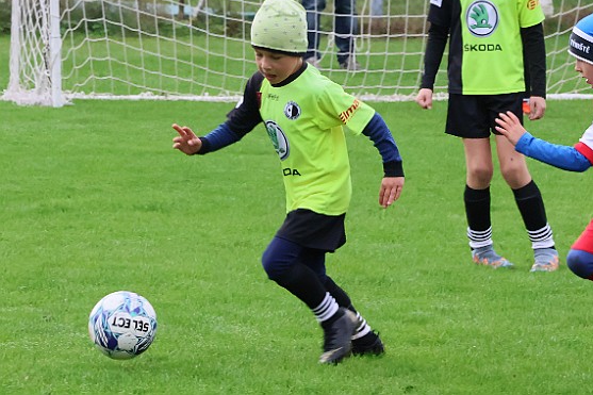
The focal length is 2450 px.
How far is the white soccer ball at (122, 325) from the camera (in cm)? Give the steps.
Edges: (88, 325), (157, 325)
Actual size: about 24.7 cm
Size in the image = 157 - 88 = 69 px
Distance from the camera = focal length * actual size / size in the image = 2450 * 24.7 / 69 = 877.0 cm
